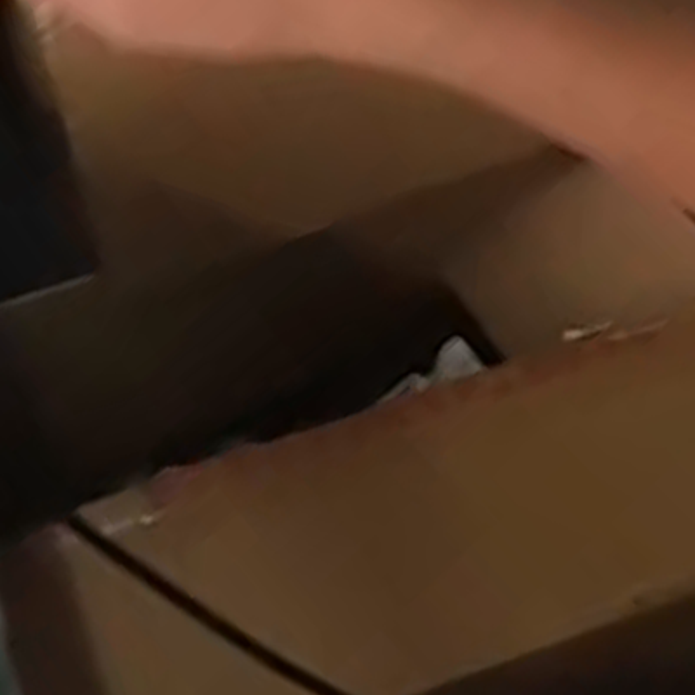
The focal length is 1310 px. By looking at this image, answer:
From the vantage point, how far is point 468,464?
610 millimetres

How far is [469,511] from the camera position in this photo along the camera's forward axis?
0.61 meters

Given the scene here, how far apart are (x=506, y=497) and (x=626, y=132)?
25.2cm

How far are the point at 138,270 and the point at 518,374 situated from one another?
7.54 inches

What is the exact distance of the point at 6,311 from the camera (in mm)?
663

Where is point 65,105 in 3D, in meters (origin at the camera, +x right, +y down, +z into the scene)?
(-0.123, -0.106, 0.559)

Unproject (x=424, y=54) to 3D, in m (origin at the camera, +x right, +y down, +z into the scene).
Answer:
(0.023, -0.087, 0.385)

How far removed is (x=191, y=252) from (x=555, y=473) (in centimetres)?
19.9

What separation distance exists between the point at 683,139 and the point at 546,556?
10.34 inches

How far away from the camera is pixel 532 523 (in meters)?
0.61

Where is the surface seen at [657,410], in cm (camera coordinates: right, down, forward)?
(14.6, 2.8, 64.9)

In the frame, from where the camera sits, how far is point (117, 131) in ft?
1.87

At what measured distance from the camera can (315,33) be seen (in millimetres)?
386

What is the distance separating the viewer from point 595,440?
632 mm

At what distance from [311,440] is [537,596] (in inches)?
4.71

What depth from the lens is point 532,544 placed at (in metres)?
0.61

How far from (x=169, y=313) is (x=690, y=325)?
26.1 centimetres
